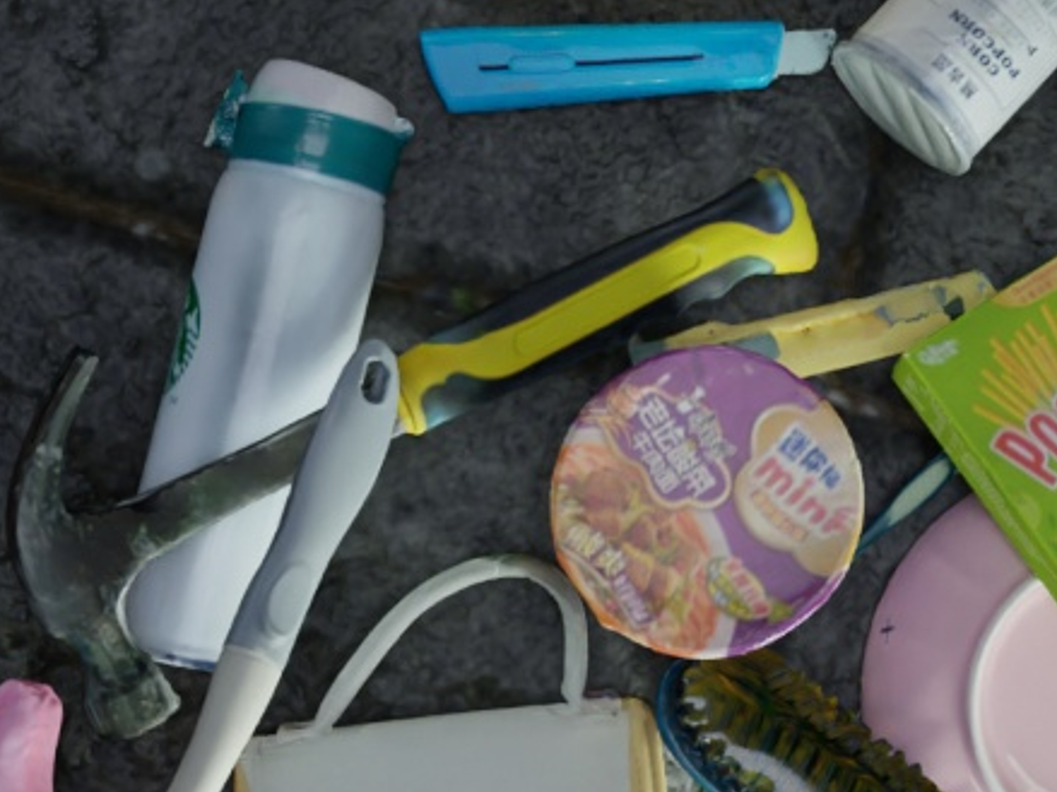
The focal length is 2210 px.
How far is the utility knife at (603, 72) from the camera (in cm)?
87.7
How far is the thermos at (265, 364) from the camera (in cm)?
82.2
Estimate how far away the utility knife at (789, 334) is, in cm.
88.7
